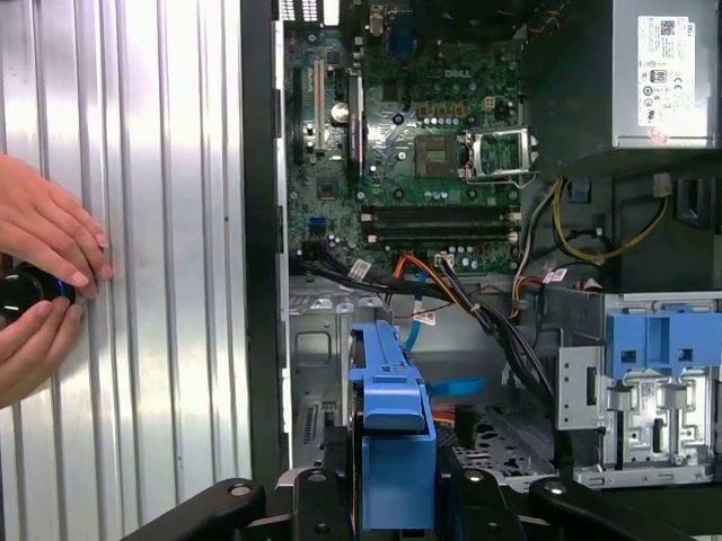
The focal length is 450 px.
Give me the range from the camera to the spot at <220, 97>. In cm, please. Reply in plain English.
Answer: The depth is 45.5 cm.
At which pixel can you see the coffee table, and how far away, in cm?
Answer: I can't answer that: there isn't a coffee table in the photo.
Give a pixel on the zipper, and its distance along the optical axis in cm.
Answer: I'd need a view that shows the zipper, and this one doesn't.
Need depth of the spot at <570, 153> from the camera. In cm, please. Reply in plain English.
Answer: 37.6 cm.
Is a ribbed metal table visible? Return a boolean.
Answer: true
